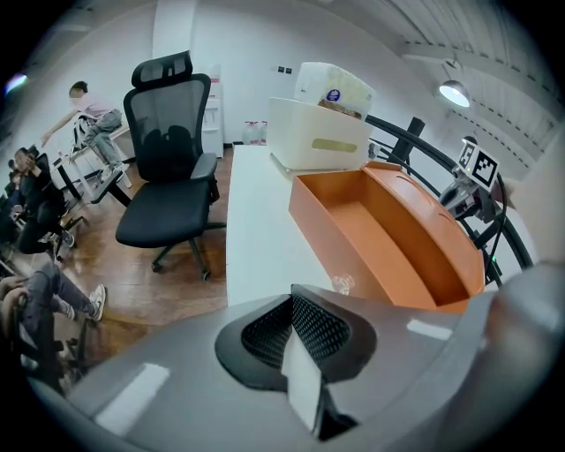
Prompt: Give me the depth of the white basket at pixel [318, 136].
(A) 19.7 centimetres
(B) 39.9 centimetres
Response: A

Prompt: Measure how far point [212, 293] and the white basket at pixel [318, 136] are from each other.
(A) 324.6 centimetres
(B) 177.2 centimetres
(C) 96.7 centimetres
Response: C

Prompt: Can you tell me whether point [247, 284] or point [250, 135] is closer to the camera?
(A) point [250, 135]
(B) point [247, 284]
Response: B

Prompt: the depth at point [199, 127]?
(A) 101.1 centimetres
(B) 54.5 centimetres
Response: B

